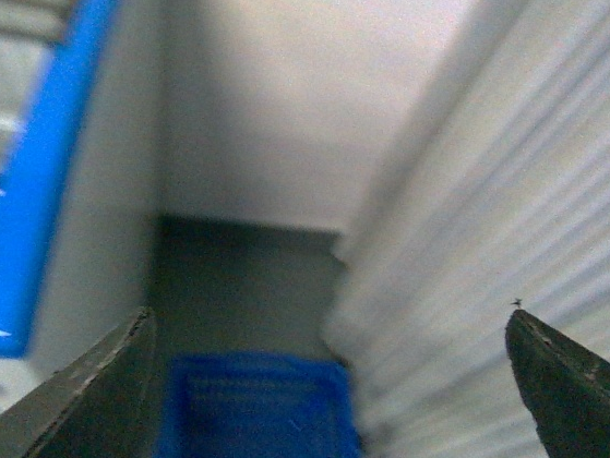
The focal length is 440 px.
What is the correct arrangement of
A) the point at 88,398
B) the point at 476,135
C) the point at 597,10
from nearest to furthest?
the point at 88,398 → the point at 597,10 → the point at 476,135

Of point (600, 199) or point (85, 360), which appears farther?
point (600, 199)

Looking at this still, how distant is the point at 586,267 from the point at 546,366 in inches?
16.25

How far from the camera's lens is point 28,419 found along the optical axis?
0.065 m

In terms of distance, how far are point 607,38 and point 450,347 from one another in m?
0.409

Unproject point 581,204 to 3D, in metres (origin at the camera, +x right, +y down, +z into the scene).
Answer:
(0.274, -0.024, 0.436)

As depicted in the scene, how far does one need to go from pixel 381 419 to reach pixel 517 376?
762 millimetres

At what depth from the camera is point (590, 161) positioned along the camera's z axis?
0.421 metres

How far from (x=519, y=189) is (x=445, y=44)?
0.286m

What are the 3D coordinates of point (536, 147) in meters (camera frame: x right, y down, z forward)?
(0.253, -0.089, 0.480)

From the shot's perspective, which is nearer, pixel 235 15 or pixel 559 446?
pixel 559 446

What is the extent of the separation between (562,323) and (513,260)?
8.6 cm

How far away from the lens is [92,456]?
7.4 cm

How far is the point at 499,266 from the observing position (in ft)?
1.745

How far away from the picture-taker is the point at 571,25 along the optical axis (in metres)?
0.427

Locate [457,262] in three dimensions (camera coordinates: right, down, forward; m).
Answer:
(0.208, 0.045, 0.599)

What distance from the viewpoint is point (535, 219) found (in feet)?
1.592

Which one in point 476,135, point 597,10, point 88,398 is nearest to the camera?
point 88,398

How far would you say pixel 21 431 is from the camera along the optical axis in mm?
63

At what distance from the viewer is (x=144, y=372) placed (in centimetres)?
9.4

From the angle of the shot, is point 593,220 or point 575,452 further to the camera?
point 593,220

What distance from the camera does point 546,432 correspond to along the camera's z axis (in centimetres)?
8.8

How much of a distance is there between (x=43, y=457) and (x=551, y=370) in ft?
0.293
